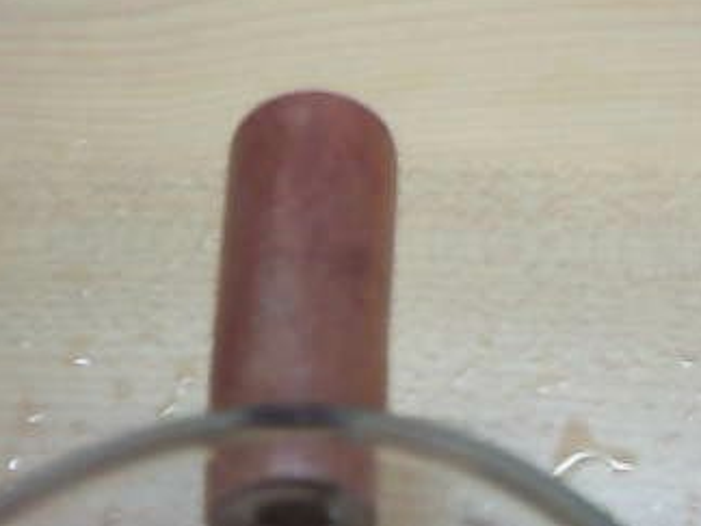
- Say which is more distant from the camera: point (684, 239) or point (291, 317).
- Point (684, 239)
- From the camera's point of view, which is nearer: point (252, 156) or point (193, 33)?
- Point (252, 156)
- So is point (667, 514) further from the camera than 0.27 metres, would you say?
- No
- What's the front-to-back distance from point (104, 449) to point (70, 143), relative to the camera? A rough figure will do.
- About 0.04 metres
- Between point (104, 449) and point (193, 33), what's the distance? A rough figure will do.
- About 0.09 metres
